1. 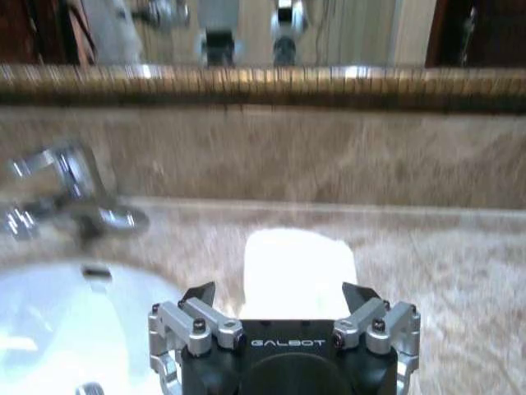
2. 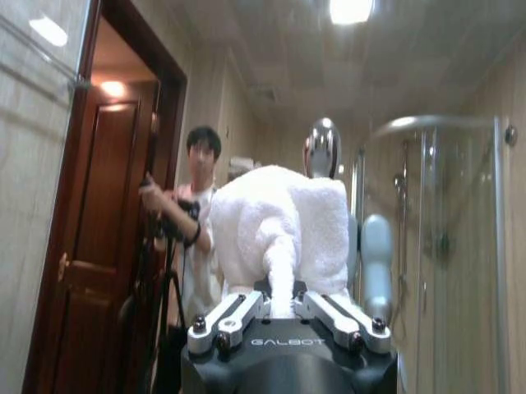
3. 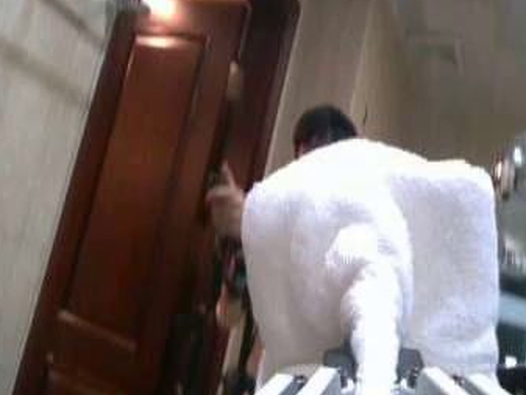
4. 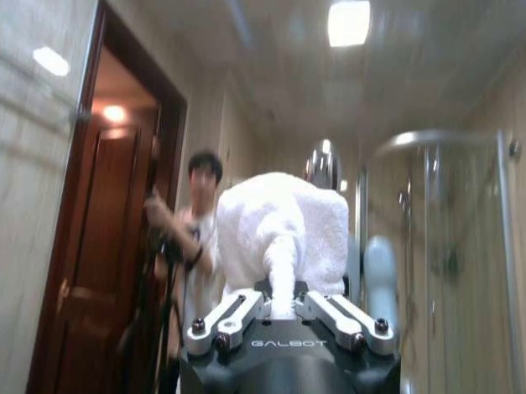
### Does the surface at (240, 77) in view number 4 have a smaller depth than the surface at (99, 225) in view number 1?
no

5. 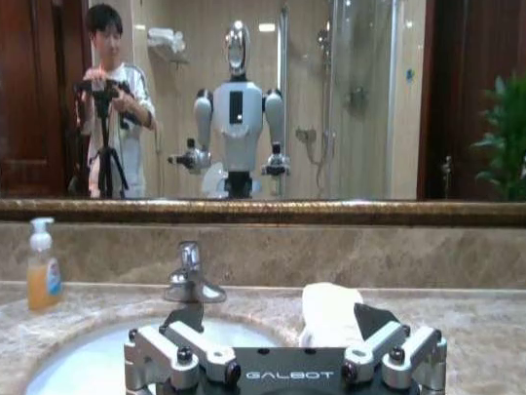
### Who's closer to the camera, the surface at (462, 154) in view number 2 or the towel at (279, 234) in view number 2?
the towel at (279, 234) in view number 2

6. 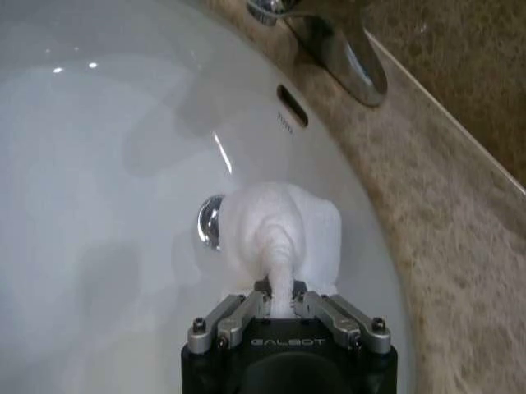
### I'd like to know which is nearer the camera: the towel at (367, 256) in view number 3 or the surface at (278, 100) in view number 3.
the towel at (367, 256) in view number 3

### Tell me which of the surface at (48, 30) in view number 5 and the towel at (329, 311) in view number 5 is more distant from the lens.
the surface at (48, 30) in view number 5

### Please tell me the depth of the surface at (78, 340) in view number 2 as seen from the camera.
169.9 cm

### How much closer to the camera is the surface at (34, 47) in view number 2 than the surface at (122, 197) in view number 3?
103.3 cm

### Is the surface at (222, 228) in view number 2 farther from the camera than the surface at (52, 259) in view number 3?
no

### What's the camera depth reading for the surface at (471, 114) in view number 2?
202.6 cm

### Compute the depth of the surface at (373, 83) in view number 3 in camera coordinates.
203.3 cm

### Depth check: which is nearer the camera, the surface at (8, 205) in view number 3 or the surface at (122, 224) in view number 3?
the surface at (8, 205) in view number 3

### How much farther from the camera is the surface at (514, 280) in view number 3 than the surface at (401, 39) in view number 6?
55.2 cm

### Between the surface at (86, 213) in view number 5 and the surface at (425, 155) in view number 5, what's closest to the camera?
the surface at (86, 213) in view number 5

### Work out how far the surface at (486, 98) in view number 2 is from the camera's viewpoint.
186.8 cm

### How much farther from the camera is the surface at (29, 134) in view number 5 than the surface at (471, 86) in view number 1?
168.8 cm

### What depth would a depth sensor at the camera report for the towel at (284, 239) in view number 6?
19.2 cm

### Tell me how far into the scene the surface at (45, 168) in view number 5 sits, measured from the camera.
208.7 cm

